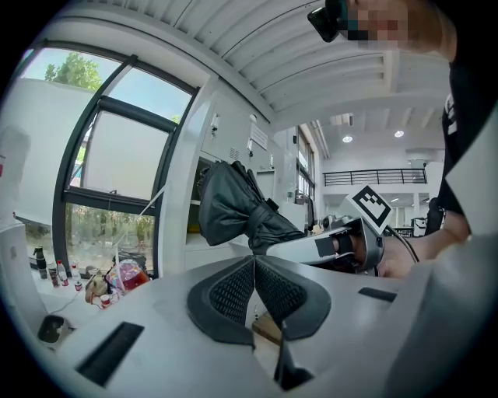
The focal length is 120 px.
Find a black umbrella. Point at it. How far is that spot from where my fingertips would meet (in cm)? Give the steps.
Where the fingertips would meet: pixel (258, 252), depth: about 11.0 cm
Black umbrella: pixel (234, 209), depth: about 16.7 cm
Ahead = object depth - fingertip depth = 16.7 - 11.0 = 5.7 cm
Right of the fingertips: about -3.1 cm
Down from the fingertips: about -3.8 cm
Straight-line distance = sqrt(ahead^2 + right^2 + down^2) = sqrt(5.7^2 + (-3.1)^2 + (-3.8)^2) = 7.5 cm
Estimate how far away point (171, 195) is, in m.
0.653
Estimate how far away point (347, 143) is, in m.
4.749
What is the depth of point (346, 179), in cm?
514.3
